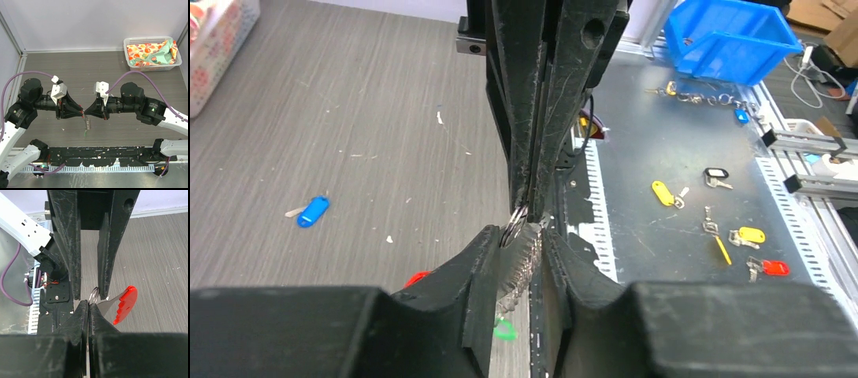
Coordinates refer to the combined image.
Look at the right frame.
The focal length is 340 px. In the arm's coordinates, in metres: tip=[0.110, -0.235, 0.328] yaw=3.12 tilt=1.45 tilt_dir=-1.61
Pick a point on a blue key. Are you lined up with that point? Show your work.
Blue key: at (312, 211)
Spot straight below the gripper: (518, 231)
Gap right in the image ≈ -0.240 m
Gap up in the image ≈ 0.159 m
Image right, in the arm's axes = (cos(yaw), sin(yaw)) = (cos(3.12), sin(3.12)) = (-1.000, 0.022)
Image up, in the arm's axes = (-sin(yaw), cos(yaw)) = (-0.022, -1.000)
Move = gap right × image right + gap up × image up = -0.240 × (-1.000, 0.022) + 0.159 × (-0.022, -1.000) = (0.237, -0.164) m
Target = tip + move = (0.110, -0.235) + (0.237, -0.164) = (0.347, -0.399) m
Length of the move = √(0.237² + (-0.164)²) = 0.288 m
Lined up (within 0.02 m)? 0.288 ≥ 0.02, so no
